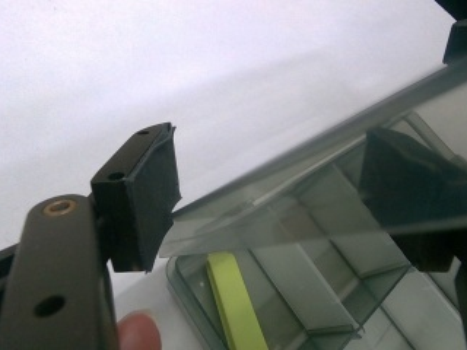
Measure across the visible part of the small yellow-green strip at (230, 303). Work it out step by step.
Real size ≈ 1.5 cm
Opposite edges: (218, 308), (250, 298)
Size in pixels = √((250 - 218)² + (308 - 298)²) = 34 px
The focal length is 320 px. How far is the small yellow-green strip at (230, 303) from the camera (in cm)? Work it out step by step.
Distance from the camera = focal length × real size / size in pixels = 320 × 1.5 / 34 = 14.1 cm
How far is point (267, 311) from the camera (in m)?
0.159
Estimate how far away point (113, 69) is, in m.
0.201
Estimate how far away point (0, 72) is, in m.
0.173
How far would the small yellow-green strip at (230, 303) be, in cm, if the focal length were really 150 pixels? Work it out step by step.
Distance from the camera = focal length × real size / size in pixels = 150 × 1.5 / 34 = 6.6 cm
